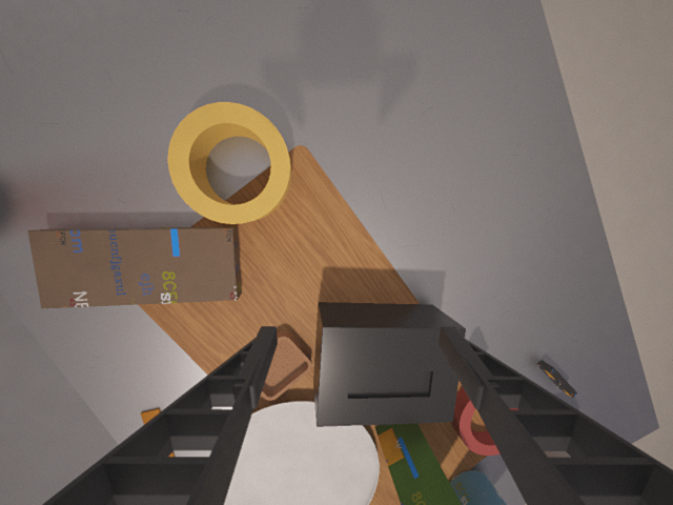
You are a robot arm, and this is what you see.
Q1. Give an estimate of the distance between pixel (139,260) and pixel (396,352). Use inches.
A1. about 11.2 in

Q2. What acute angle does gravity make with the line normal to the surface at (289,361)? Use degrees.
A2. about 0°

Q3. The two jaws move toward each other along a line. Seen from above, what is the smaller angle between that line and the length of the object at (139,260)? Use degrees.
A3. about 0°

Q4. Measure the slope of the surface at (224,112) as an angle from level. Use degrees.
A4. about 0°

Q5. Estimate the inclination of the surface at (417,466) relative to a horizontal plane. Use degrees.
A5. about 90°

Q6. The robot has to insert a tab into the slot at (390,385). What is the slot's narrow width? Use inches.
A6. about 1.2 in

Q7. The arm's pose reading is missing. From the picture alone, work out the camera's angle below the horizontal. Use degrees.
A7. about 79°

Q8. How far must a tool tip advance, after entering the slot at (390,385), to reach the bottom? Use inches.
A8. about 0.2 in

